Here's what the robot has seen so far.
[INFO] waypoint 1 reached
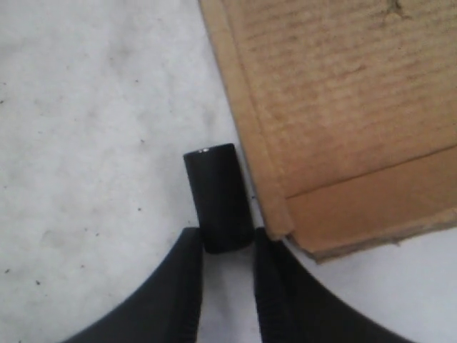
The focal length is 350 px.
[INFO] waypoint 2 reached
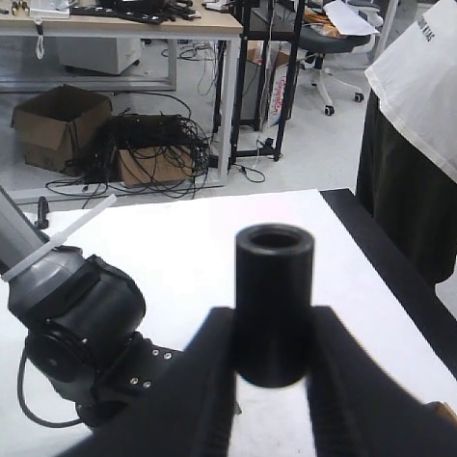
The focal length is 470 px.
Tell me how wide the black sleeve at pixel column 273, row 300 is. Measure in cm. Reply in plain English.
Probably around 1.7 centimeters.
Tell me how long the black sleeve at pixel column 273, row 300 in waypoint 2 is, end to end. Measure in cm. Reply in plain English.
Roughly 3.8 centimeters.
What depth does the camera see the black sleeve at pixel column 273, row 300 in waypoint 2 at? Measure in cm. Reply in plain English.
10.4 centimeters.
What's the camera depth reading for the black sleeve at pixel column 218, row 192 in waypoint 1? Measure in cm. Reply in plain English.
Maybe 11.2 centimeters.
